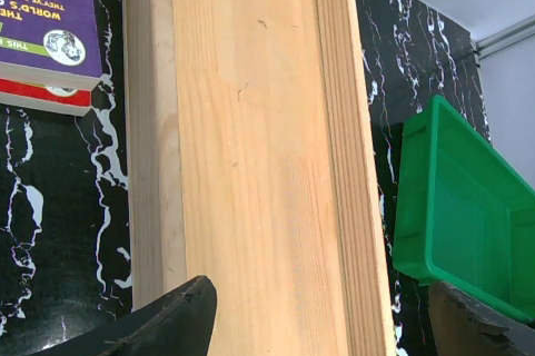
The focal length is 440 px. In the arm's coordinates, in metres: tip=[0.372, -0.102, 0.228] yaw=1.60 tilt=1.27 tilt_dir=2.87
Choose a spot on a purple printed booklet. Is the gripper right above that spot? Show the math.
Purple printed booklet: pixel (35, 35)
Spot straight below the gripper: (106, 321)
Offset right in the picture ≈ -0.080 m
Offset up in the picture ≈ 0.162 m
Picture right, in the arm's axes = (cos(yaw), sin(yaw)) = (cos(1.60), sin(1.60)) = (-0.029, 1.000)
Picture up, in the arm's axes = (-sin(yaw), cos(yaw)) = (-1.000, -0.029)
Move = offset right × picture right + offset up × picture up = -0.080 × (-0.029, 1.000) + 0.162 × (-1.000, -0.029) = (-0.160, -0.085) m
Target = tip + move = (0.372, -0.102) + (-0.160, -0.085) = (0.212, -0.187) m
Distance to move = √((-0.160)² + (-0.085)²) = 0.181 m
Lined up (within 0.02 m)? 0.181 ≥ 0.02, so no
